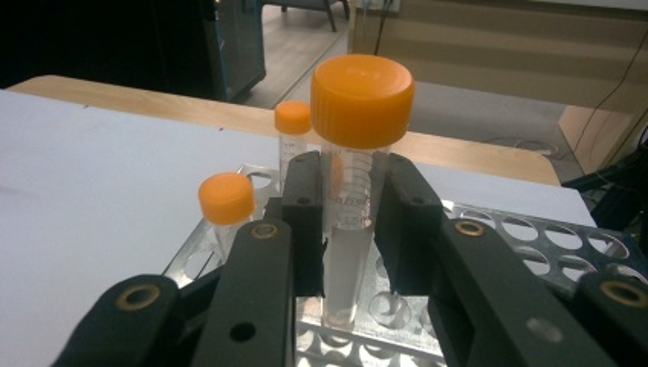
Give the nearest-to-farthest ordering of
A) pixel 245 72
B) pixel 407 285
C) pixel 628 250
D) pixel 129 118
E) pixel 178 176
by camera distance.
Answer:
pixel 407 285
pixel 628 250
pixel 178 176
pixel 129 118
pixel 245 72

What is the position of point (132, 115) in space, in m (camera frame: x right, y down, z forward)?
(-0.247, -0.088, 0.427)

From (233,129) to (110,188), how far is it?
0.17 metres

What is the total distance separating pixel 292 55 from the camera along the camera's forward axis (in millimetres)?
2606

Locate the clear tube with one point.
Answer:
[352,201]

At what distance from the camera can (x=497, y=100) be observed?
2070mm

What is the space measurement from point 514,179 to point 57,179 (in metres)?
0.46

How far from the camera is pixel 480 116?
6.226 feet

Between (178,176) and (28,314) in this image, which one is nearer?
(28,314)

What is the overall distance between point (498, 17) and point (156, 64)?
51.25 inches

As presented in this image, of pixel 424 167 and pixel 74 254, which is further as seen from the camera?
pixel 424 167

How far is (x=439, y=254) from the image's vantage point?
74mm

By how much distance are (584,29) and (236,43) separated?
1437mm

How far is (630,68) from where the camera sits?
3.729 feet

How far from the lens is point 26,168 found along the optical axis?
33.5 centimetres

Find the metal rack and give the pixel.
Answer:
(537, 236)

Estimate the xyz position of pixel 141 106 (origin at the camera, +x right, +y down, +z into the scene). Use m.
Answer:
(-0.269, -0.114, 0.488)

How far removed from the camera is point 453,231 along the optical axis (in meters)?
0.07

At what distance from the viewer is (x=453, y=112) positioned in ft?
6.33
